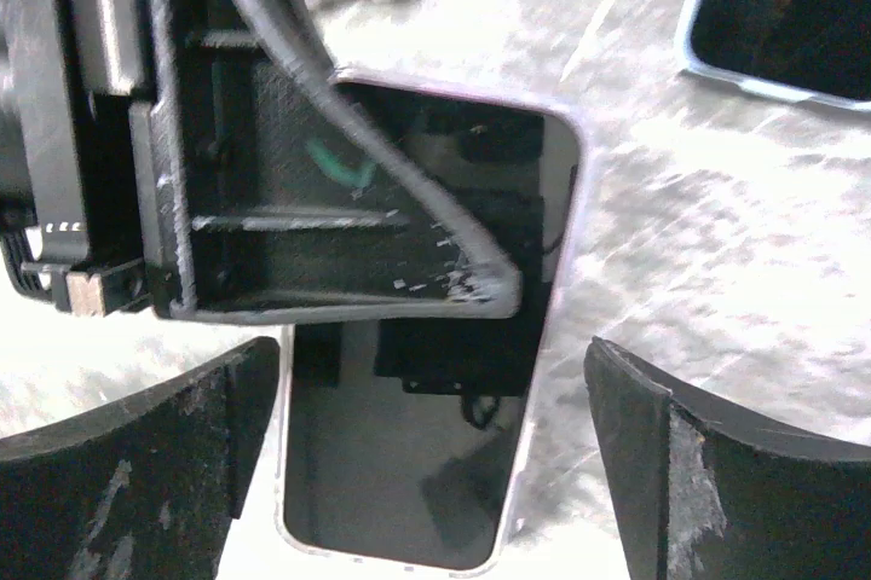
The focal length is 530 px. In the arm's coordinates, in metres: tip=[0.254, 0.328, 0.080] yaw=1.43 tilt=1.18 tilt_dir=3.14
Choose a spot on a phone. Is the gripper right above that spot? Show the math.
Phone: at (837, 53)
Spot straight below the gripper: (441, 357)
Offset right in the picture ≈ 0.128 m
Offset up in the picture ≈ 0.100 m
Picture right, in the arm's axes = (cos(yaw), sin(yaw)) = (cos(1.43), sin(1.43)) = (0.140, 0.990)
Picture up, in the arm's axes = (-sin(yaw), cos(yaw)) = (-0.990, 0.140)
Move = offset right × picture right + offset up × picture up = 0.128 × (0.140, 0.990) + 0.100 × (-0.990, 0.140) = (-0.081, 0.141) m
Target = tip + move = (0.254, 0.328) + (-0.081, 0.141) = (0.173, 0.469) m
Distance to move = √((-0.081)² + 0.141²) = 0.163 m
Lined up (within 0.02 m)? 0.163 ≥ 0.02, so no
